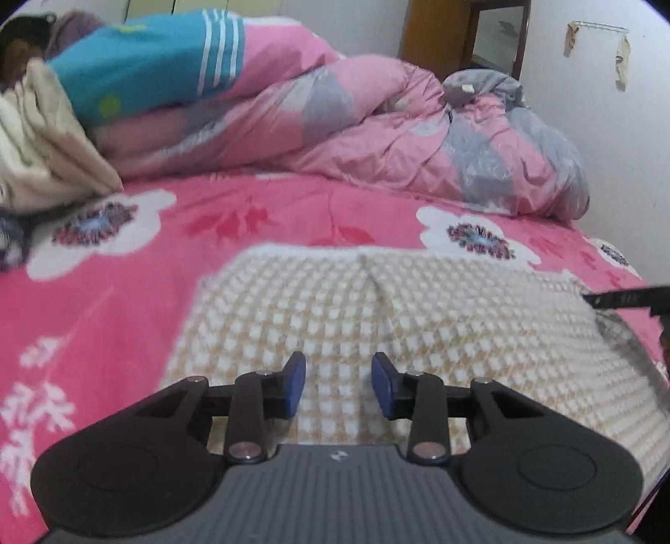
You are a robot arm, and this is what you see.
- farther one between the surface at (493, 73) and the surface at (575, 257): surface at (493, 73)
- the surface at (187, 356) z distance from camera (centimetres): 14.6
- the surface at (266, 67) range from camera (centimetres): 47.4
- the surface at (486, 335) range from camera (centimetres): 17.8
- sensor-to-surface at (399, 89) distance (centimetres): 71.2
